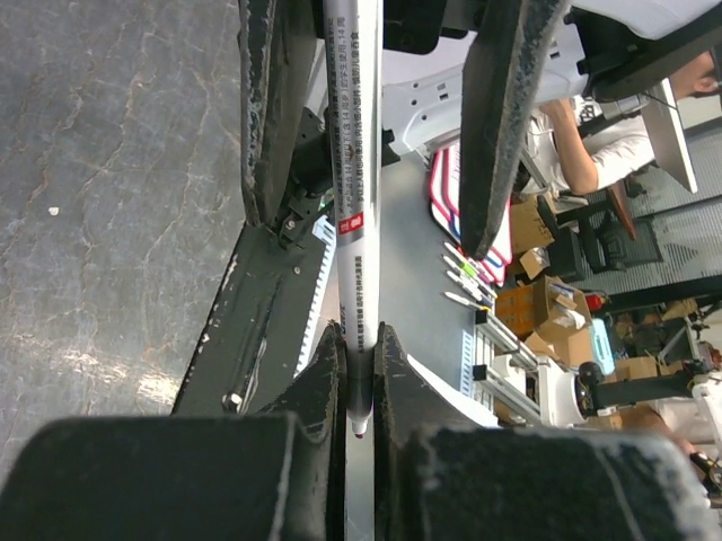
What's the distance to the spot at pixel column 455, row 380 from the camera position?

The camera is 74.6 centimeters from the spot at pixel column 455, row 380.

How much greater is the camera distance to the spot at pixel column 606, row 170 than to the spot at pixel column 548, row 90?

Something like 79.4 centimeters.

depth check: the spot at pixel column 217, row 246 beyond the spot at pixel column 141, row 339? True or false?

true

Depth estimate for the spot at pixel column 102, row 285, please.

I'd estimate 35.2 centimeters.

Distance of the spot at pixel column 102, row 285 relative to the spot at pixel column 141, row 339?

That's roughly 5.4 centimeters.

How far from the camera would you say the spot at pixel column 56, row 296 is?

I'd estimate 32.7 centimeters.

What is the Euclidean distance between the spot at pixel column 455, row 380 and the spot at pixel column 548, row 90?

Close to 49.3 centimeters.

